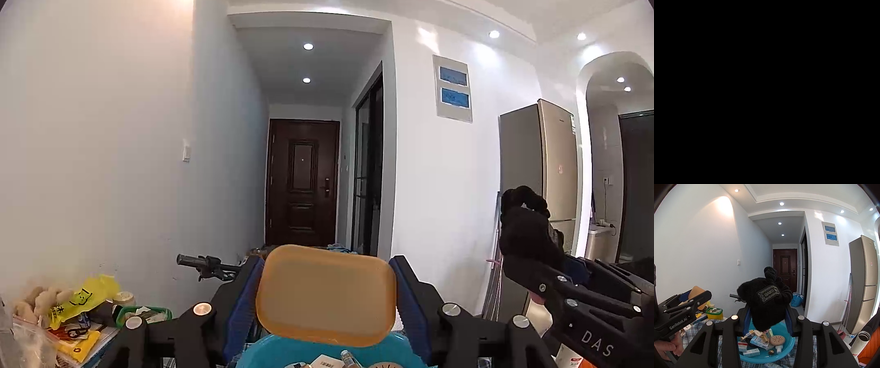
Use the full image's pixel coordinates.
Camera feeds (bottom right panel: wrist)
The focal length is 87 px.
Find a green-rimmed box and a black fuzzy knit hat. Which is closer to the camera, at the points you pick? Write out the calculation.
Green-rimmed box: pixel (714, 314), depth ≈ 53.7 cm
Black fuzzy knit hat: pixel (765, 304), depth ≈ 9.0 cm
Compare the depths: 9.0 < 53.7
Answer: black fuzzy knit hat
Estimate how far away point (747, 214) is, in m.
1.52
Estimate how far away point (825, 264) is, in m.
1.29
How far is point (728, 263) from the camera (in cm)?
120.9
